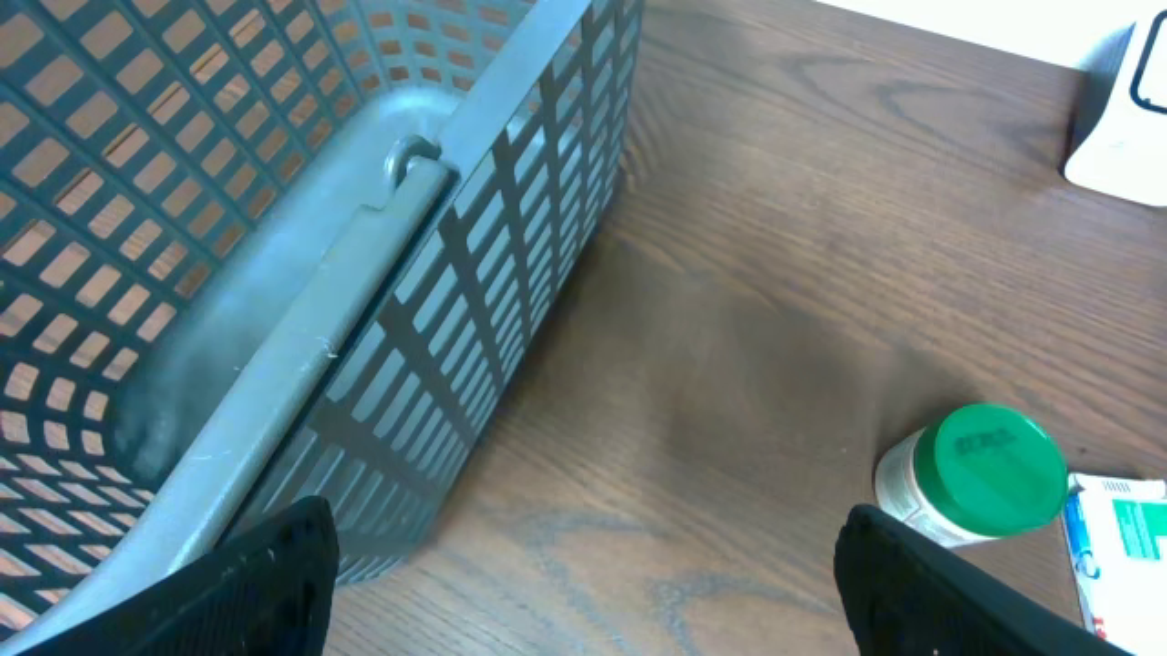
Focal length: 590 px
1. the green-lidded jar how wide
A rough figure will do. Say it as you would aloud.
Seven centimetres.
